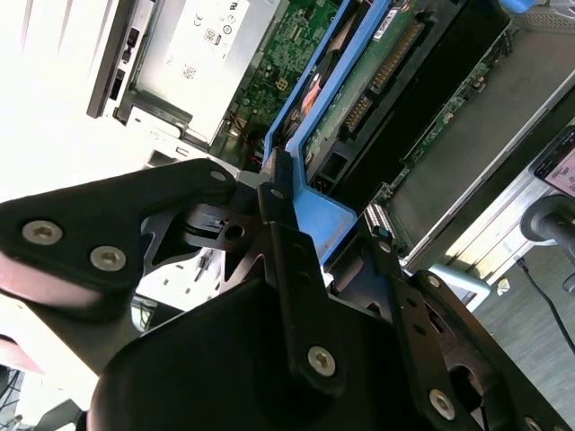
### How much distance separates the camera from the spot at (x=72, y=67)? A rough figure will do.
43 centimeters.

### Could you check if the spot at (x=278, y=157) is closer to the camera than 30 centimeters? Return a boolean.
True

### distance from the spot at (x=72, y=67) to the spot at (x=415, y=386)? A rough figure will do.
51 centimeters.

